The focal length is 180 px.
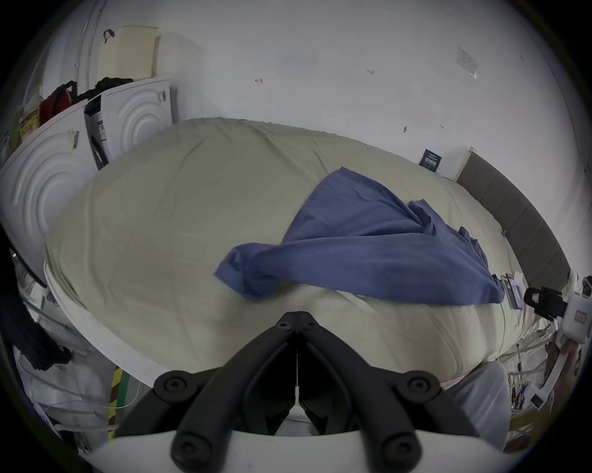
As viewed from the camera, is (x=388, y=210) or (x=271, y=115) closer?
(x=388, y=210)

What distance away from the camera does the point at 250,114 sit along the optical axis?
36.86 inches

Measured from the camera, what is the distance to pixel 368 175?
53.1cm

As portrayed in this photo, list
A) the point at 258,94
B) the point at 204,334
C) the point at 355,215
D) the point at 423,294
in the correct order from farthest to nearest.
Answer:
1. the point at 258,94
2. the point at 355,215
3. the point at 423,294
4. the point at 204,334

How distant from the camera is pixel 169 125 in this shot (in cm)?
82.4

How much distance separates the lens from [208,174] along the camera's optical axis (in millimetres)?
382

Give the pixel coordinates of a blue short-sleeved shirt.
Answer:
(359, 244)

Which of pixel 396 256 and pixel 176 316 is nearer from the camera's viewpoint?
pixel 176 316

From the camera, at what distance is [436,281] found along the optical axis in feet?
0.833

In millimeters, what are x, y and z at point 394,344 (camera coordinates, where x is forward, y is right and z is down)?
(189, 138, 149)

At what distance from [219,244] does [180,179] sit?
0.808ft

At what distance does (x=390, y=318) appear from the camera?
0.216 metres

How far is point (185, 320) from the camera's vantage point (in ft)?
0.561

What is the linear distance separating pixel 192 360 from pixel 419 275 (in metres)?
0.361

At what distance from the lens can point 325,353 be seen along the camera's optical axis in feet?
0.216

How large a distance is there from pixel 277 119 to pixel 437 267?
44.65 inches

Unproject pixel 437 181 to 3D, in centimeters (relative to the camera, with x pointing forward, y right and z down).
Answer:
(75.1, 80.6, -31.7)

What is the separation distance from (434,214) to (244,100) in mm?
1188
